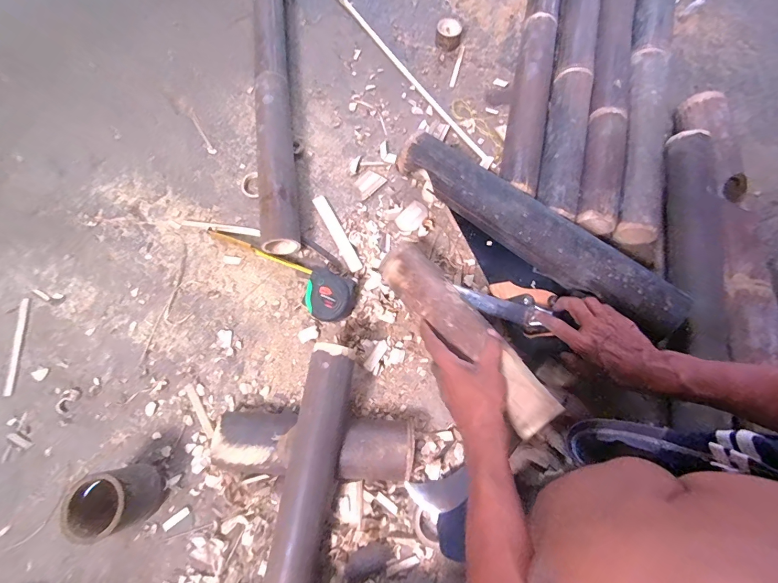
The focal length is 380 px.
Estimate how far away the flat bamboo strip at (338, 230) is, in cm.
67.9
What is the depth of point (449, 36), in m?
0.78
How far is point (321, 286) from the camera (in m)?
0.61
